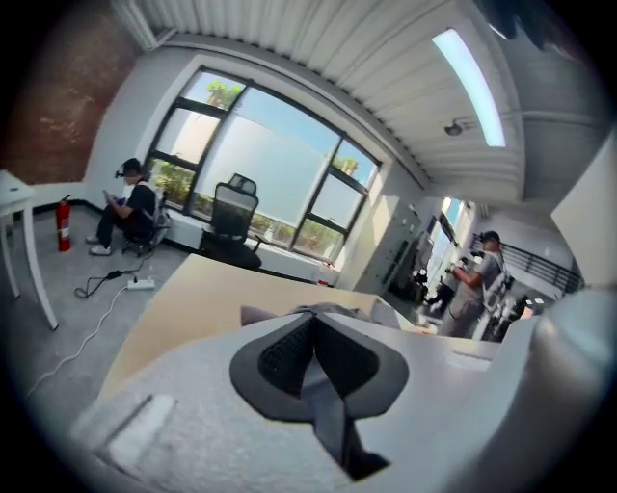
Tell me the distance between the point at [204, 213] and the point at [391, 313]. Use m.
=> Approximately 2.39 m.
Say the depth of the point at [238, 198]. Use m.
=> Approximately 1.41 m.
The office chair at [231, 206] or the point at [276, 222], farther from camera?
=> The point at [276, 222].
